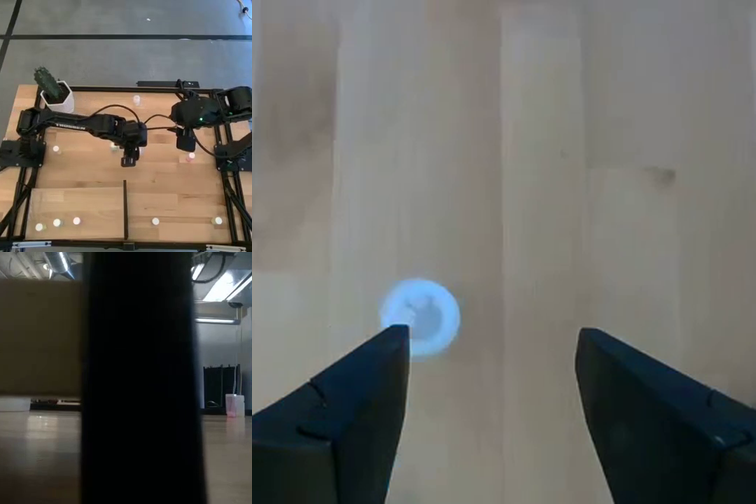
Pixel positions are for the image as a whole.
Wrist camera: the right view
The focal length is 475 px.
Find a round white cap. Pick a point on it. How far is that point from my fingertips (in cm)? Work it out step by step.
Where the fingertips would meet: at (495, 350), depth ~ 11.0 cm
Round white cap: at (420, 318), depth ~ 25.2 cm
Ahead = object depth - fingertip depth = 25.2 - 11.0 = 14.2 cm
Right of the fingertips ~ -2.7 cm
Down from the fingertips ~ 0.8 cm
Total distance = sqrt(ahead**2 + right**2 + down**2) = sqrt(14.2**2 + (-2.7)**2 + 0.8**2) = 14.5 cm
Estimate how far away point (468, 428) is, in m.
0.245
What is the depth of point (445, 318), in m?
0.252
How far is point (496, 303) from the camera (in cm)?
25.3
